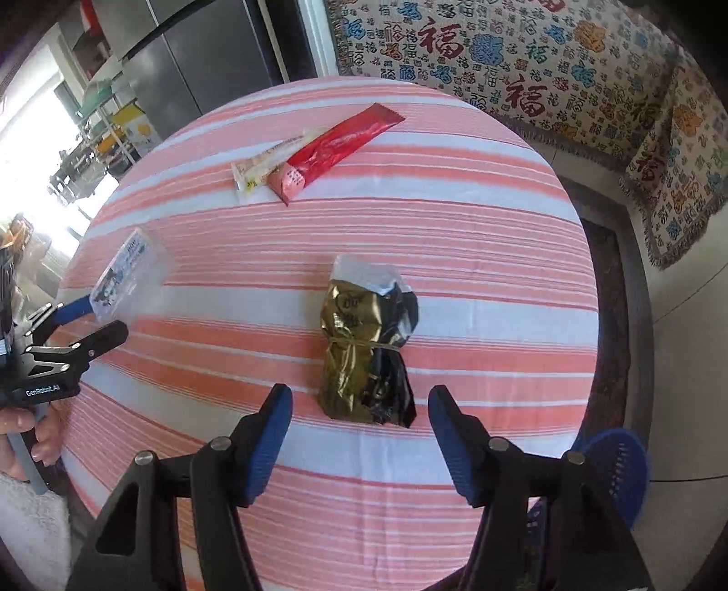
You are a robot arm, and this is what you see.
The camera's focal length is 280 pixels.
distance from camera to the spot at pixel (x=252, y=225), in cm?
22.0
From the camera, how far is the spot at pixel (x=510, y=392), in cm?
14.3
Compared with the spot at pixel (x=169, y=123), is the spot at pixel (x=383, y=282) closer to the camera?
yes
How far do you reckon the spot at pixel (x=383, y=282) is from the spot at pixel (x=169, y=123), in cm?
147.7
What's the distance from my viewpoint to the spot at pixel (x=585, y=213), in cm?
72.1
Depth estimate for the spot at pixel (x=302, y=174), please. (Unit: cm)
21.1
